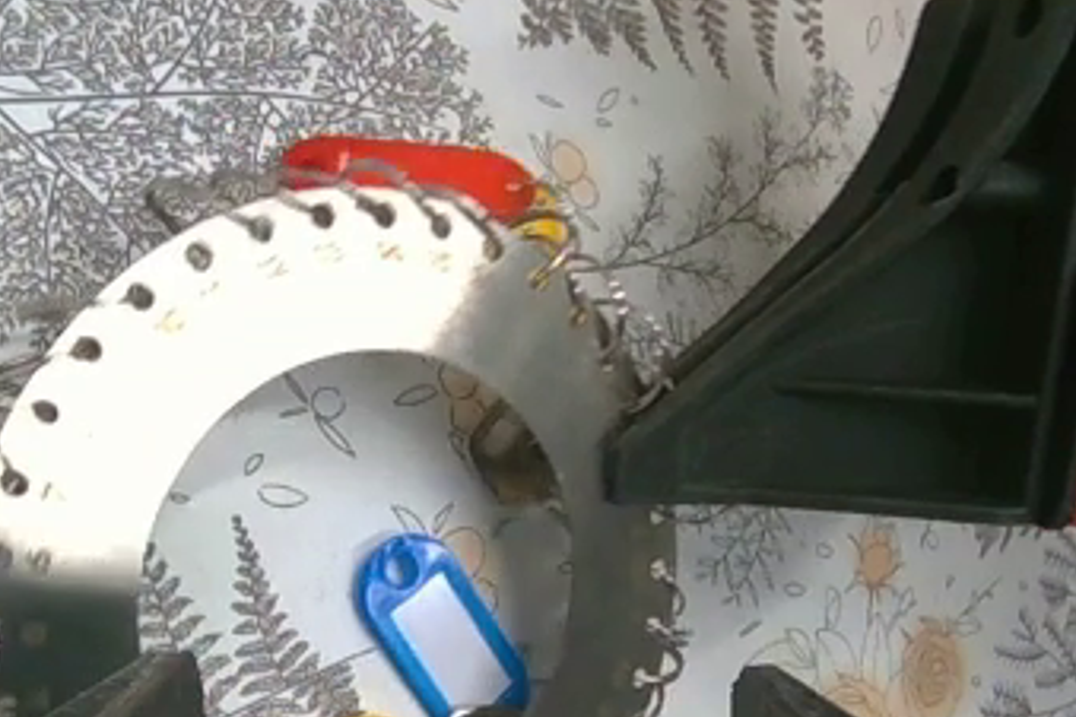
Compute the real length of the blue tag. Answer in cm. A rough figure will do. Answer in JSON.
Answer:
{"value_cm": 4}
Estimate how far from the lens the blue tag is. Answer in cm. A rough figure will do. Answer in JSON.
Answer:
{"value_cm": 25}
